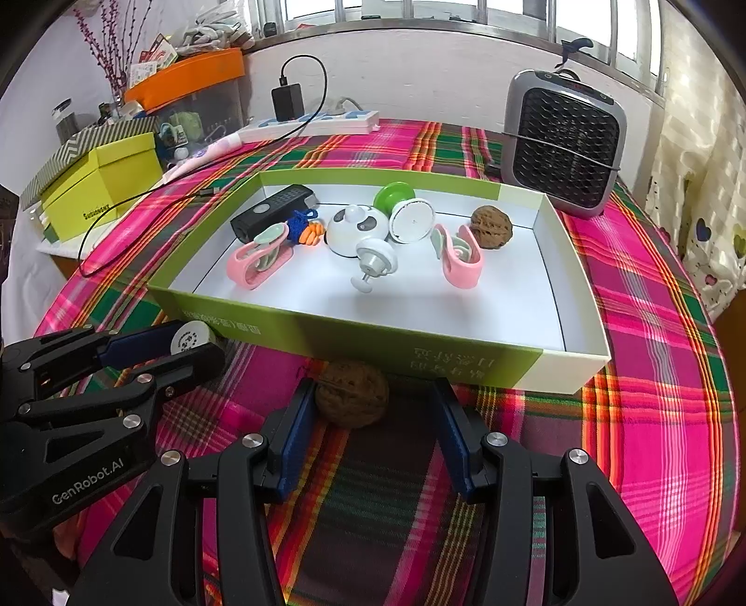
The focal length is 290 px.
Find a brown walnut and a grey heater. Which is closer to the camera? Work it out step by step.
Brown walnut: pixel (352, 399), depth ~ 10.8 cm
Grey heater: pixel (564, 140), depth ~ 17.1 cm
Compare the depths: 10.8 < 17.1
Closer: brown walnut
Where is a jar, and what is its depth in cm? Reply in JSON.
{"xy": [189, 340], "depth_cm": 12.8}
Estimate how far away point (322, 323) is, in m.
0.11
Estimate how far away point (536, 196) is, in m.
0.18
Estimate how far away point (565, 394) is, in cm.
11.7
